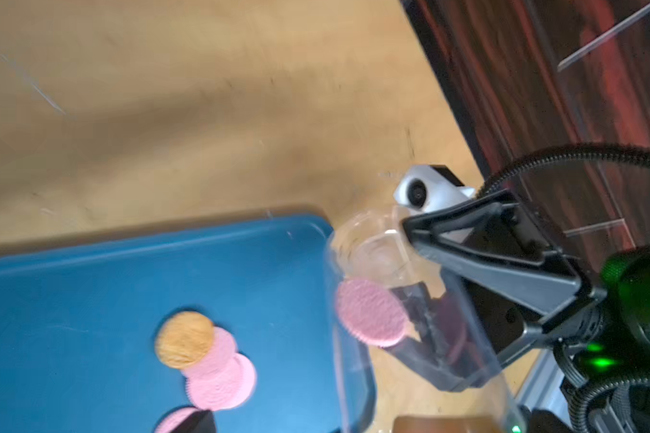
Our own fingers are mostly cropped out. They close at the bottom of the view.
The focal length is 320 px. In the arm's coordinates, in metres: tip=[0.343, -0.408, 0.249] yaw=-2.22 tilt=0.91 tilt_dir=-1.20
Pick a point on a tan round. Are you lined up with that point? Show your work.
Tan round: pixel (185, 334)
Going straight down, the gripper lands at: (219, 371)
Error right in the picture ≈ -0.030 m
Error up in the picture ≈ 0.029 m
Picture right, in the arm's axes = (cos(yaw), sin(yaw)) = (cos(-2.22), sin(-2.22)) = (-0.605, -0.797)
Picture up, in the arm's axes = (-sin(yaw), cos(yaw)) = (0.797, -0.605)
Move = error right × picture right + error up × picture up = -0.030 × (-0.605, -0.797) + 0.029 × (0.797, -0.605) = (0.041, 0.006) m
New position = tip + move = (0.343, -0.408) + (0.041, 0.006) = (0.384, -0.402) m
Distance to move = √(0.041² + 0.006²) = 0.041 m
Lined up (within 0.02 m)? 0.041 ≥ 0.02, so no
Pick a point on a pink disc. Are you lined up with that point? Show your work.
Pink disc: pixel (214, 362)
Going straight down, the gripper lands at: (219, 371)
Error right in the picture ≈ -0.005 m
Error up in the picture ≈ 0.007 m
Picture right, in the arm's axes = (cos(yaw), sin(yaw)) = (cos(-2.22), sin(-2.22)) = (-0.605, -0.797)
Picture up, in the arm's axes = (-sin(yaw), cos(yaw)) = (0.797, -0.605)
Move = error right × picture right + error up × picture up = -0.005 × (-0.605, -0.797) + 0.007 × (0.797, -0.605) = (0.009, 0.000) m
New position = tip + move = (0.343, -0.408) + (0.009, 0.000) = (0.352, -0.408) m
Distance to move = √(0.009² + 0.000²) = 0.009 m
Lined up (within 0.02 m)? 0.009 < 0.02, so yes
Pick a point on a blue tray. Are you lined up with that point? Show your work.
Blue tray: pixel (38, 388)
Going straight down, the gripper lands at: (219, 371)
Error right in the picture ≈ -0.115 m
Error up in the picture ≈ -0.004 m
Picture right, in the arm's axes = (cos(yaw), sin(yaw)) = (cos(-2.22), sin(-2.22)) = (-0.605, -0.797)
Picture up, in the arm's axes = (-sin(yaw), cos(yaw)) = (0.797, -0.605)
Move = error right × picture right + error up × picture up = -0.115 × (-0.605, -0.797) + (-0.004) × (0.797, -0.605) = (0.066, 0.094) m
New position = tip + move = (0.343, -0.408) + (0.066, 0.094) = (0.409, -0.314) m
Distance to move = √(0.066² + 0.094²) = 0.115 m
Lined up (within 0.02 m)? 0.115 ≥ 0.02, so no
